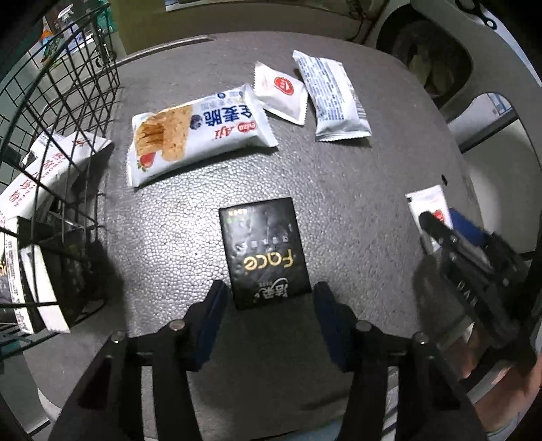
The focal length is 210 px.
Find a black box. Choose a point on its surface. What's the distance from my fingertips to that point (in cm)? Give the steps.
Where the fingertips would meet: pixel (270, 282), depth ≈ 13.1 cm
Black box: pixel (260, 233), depth ≈ 13.3 cm
Forward = object depth - fingertip depth = 13.3 - 13.1 = 0.2 cm
Right of the fingertips ≈ -0.6 cm
Down from the fingertips ≈ -3.2 cm
Distance = √(forward² + right² + down²) = √(0.2² + (-0.6)² + (-3.2)²) = 3.3 cm
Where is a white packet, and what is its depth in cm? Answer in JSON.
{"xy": [283, 95], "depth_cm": 15.5}
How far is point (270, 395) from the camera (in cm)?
12.4
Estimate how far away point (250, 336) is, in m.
0.133
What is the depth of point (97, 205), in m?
0.132
